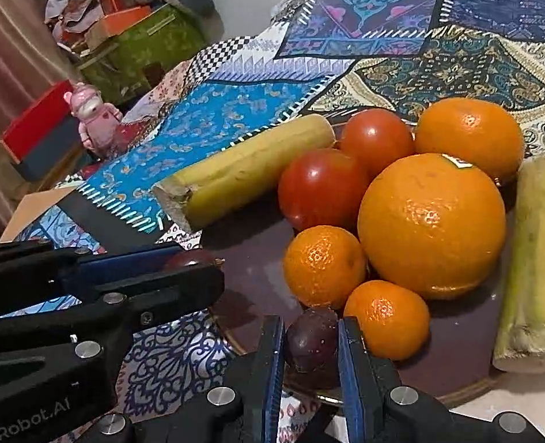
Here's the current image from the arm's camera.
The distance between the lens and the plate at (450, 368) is 0.120 metres.
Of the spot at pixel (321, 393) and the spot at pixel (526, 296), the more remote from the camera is the spot at pixel (321, 393).
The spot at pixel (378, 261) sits 0.144 metres from the camera.
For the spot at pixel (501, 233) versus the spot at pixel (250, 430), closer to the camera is the spot at pixel (250, 430).
